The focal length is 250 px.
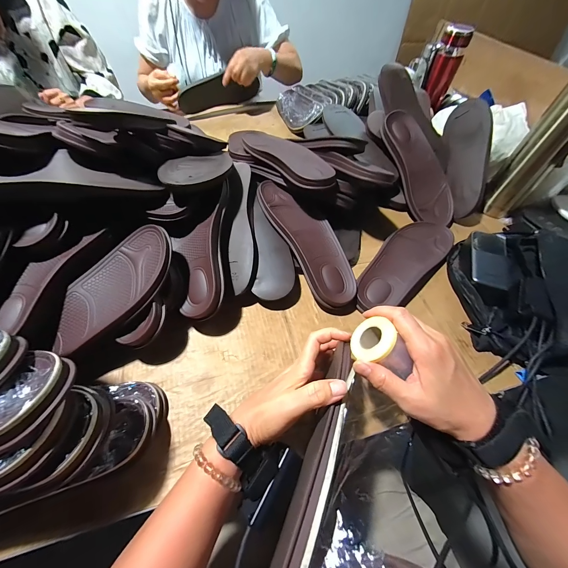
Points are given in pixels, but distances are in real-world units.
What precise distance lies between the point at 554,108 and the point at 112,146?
2.407 ft

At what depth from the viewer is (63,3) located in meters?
0.762

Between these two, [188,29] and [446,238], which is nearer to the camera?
[446,238]

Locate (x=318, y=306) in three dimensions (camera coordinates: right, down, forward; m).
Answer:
(0.056, 0.037, 0.414)

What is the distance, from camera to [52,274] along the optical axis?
322mm

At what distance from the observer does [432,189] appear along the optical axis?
0.543 meters

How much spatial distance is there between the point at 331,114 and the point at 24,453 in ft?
2.385

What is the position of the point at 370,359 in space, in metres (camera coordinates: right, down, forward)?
(0.084, 0.073, 0.244)

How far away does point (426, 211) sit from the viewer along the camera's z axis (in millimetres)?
540

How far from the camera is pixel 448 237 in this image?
0.497 m

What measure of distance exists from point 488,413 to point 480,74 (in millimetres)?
986

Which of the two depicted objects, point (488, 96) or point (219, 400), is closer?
point (219, 400)

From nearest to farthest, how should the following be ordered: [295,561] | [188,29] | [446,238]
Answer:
[295,561]
[446,238]
[188,29]

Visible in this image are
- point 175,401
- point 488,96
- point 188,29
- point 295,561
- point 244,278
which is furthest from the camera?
point 188,29

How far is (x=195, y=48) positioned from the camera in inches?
32.96

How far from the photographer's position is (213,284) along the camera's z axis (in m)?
0.343

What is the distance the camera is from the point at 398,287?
42.5 cm

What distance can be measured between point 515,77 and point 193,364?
1030mm

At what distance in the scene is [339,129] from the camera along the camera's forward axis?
23.01 inches

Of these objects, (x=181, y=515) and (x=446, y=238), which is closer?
(x=181, y=515)

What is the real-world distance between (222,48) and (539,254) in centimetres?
105.5

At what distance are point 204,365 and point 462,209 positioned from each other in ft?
1.923

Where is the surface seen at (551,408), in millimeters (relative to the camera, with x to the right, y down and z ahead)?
(1089, 507, 1025)
